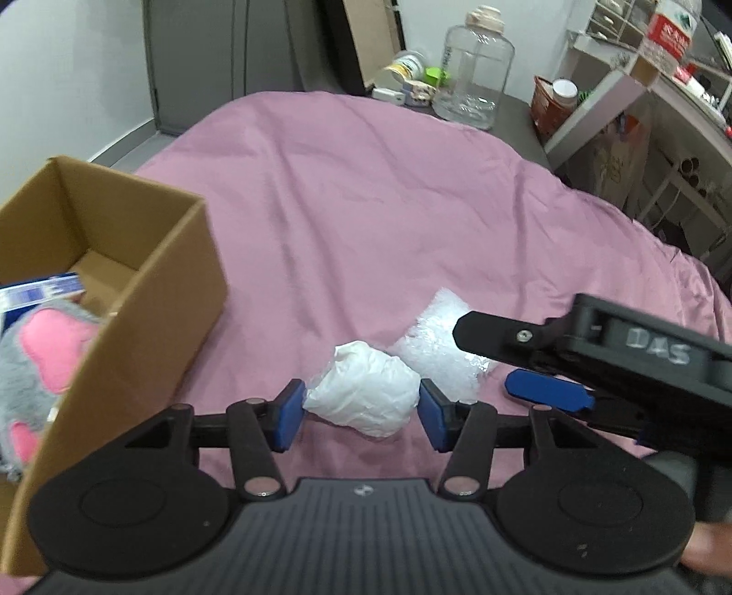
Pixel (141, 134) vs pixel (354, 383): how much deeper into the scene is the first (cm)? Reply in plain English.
Relative to the camera, pixel (141, 134) is deeper than pixel (354, 383) by 90.4 cm.
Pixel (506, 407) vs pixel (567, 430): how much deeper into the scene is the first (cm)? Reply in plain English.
Relative to the camera, pixel (506, 407) is deeper than pixel (567, 430) by 11.4 cm.
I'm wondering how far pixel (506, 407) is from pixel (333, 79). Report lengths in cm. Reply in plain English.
Pixel (333, 79) and pixel (506, 407) are 57.8 cm apart.
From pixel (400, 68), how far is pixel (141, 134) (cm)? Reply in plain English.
Taking depth into account, pixel (400, 68) and pixel (141, 134) are 112.3 cm apart.
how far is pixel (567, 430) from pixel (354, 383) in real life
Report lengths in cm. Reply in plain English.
Pixel (354, 383) and pixel (567, 430) are 8.0 cm apart.
